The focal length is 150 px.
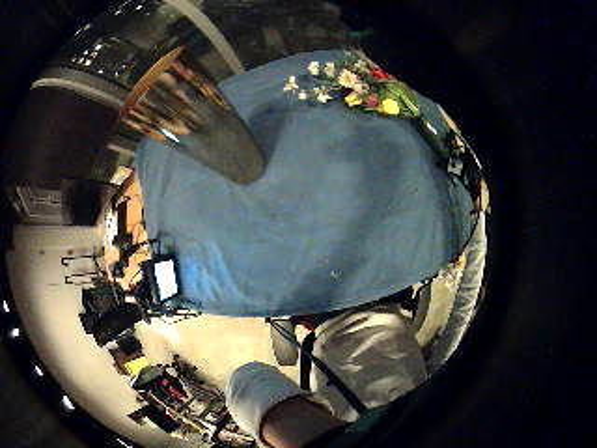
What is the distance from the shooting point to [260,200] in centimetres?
32.3

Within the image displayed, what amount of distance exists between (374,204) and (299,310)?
0.898 ft

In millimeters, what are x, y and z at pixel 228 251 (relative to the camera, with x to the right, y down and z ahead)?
(-66, 56, 352)

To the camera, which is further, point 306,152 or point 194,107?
point 306,152

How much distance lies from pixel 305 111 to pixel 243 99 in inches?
7.68

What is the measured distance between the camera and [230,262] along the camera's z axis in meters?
0.350

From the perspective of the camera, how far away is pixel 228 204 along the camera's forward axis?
1.153ft

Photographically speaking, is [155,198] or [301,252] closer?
[301,252]

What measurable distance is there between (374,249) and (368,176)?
0.484 ft

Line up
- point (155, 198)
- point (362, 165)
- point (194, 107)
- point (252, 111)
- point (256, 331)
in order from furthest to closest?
1. point (256, 331)
2. point (155, 198)
3. point (252, 111)
4. point (362, 165)
5. point (194, 107)

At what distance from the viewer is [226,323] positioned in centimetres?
123.1

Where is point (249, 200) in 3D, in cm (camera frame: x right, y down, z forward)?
(-1.5, -6.4, 33.2)

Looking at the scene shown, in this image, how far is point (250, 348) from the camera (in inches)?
44.60

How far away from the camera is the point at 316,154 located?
0.909ft

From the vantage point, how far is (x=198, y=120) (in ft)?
0.427

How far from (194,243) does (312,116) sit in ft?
1.477

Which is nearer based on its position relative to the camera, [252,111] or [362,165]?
[362,165]

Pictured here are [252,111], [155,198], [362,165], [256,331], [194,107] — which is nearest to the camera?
[194,107]

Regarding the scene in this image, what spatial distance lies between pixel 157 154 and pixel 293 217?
22.26 inches

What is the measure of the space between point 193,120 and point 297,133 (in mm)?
254

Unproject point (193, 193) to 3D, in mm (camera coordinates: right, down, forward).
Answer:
(-179, -101, 391)

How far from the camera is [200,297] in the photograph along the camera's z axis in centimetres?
38.7

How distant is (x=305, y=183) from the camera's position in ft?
0.943
